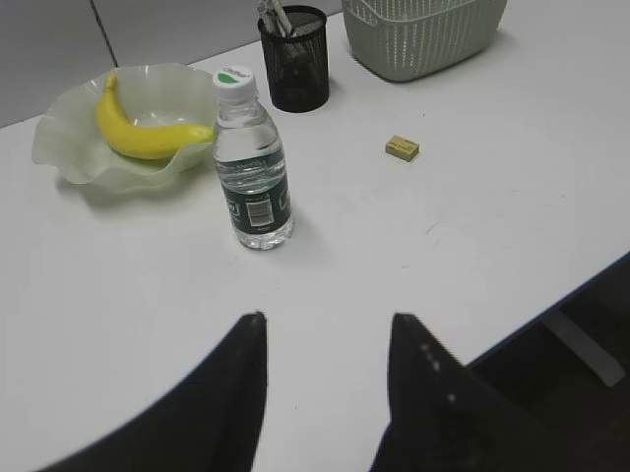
With 100 mm more along my pointing direction, would I still be short of the bottle?
Options: No | Yes
Answer: Yes
My fingers vs the yellow eraser: how far apart, left to right?
Options: left 86 mm | right 86 mm
Answer: right 86 mm
Could you tell me how far to the left or right the bottle is from the fingers?
Options: right 55 mm | left 55 mm
Answer: left 55 mm
Would the gripper still be short of the yellow eraser after advancing 800 mm in the direction it points?
Options: Yes | No
Answer: No
